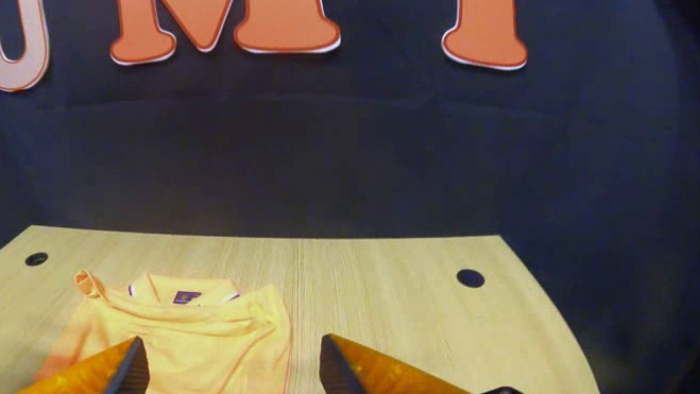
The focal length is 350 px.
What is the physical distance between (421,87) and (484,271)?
365 millimetres

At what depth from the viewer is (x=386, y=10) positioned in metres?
0.439

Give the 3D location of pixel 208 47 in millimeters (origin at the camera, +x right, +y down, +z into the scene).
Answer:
(-189, -255, 428)

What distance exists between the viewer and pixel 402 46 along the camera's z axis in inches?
18.56

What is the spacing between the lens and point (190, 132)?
0.500 metres

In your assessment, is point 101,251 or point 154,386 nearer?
point 154,386

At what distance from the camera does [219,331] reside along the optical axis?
1.211ft

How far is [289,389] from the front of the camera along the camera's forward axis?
0.323m

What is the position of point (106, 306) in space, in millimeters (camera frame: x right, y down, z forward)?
(-341, 189, 380)

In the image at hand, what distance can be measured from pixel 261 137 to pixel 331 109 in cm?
12.3

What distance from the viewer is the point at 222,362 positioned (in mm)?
325

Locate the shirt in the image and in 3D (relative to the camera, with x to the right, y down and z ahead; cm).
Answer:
[190,359], at (-16.9, 21.8, 32.4)

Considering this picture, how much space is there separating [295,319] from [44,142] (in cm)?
59.9

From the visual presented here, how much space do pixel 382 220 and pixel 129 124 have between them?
1.633ft

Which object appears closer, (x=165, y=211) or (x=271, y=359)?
(x=271, y=359)

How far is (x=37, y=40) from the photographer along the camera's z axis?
13.57 inches

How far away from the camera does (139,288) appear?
1.388 ft

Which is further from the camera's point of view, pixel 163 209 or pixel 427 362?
pixel 163 209
